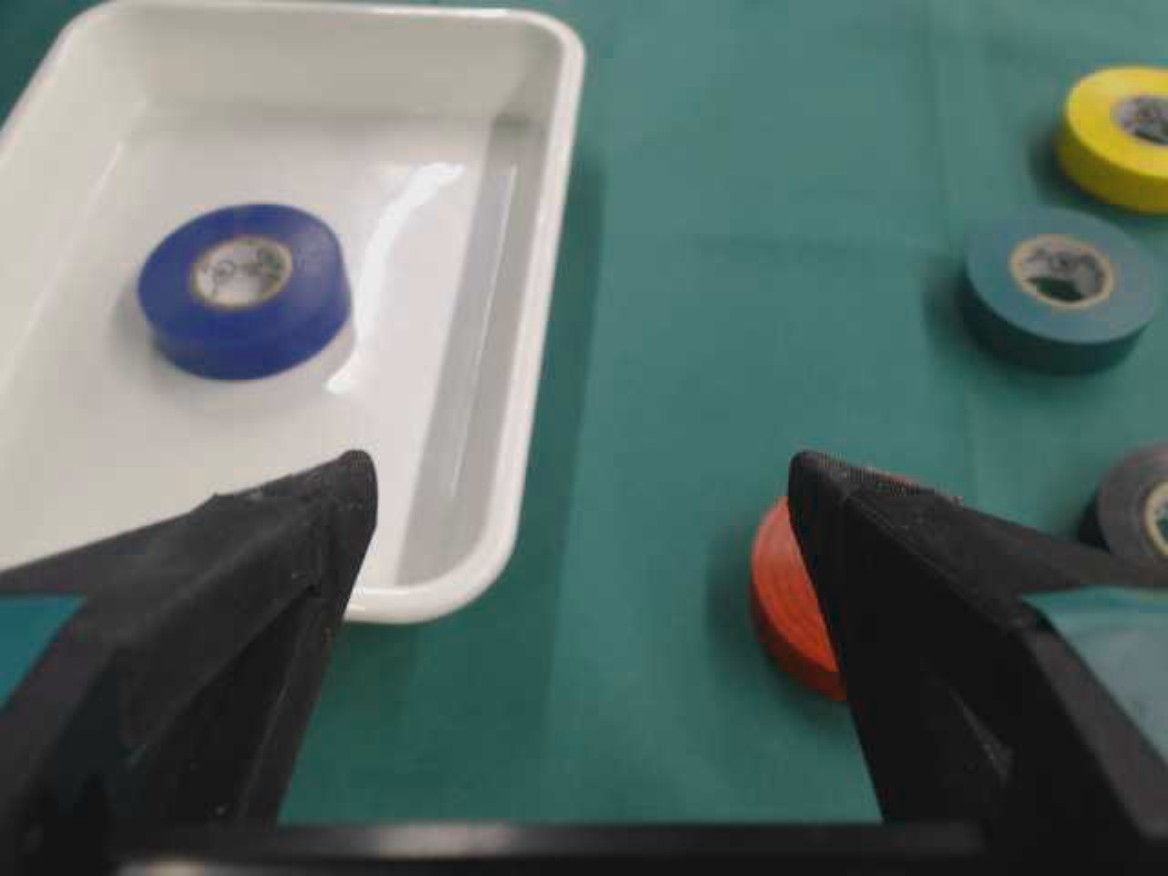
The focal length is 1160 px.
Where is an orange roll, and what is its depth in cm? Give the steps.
Position in the image: (789, 604)
Opposite edges: (760, 526), (810, 688)
Apparent size = √((810 - 760)² + (688 - 526)²) = 170 px
Real size ≈ 5.1 cm
Depth = focal length · real size / apparent size = 1160 · 5.1 / 170 = 34.8 cm
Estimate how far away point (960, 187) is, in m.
0.487
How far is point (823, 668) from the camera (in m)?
0.336
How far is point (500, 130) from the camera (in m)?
0.510
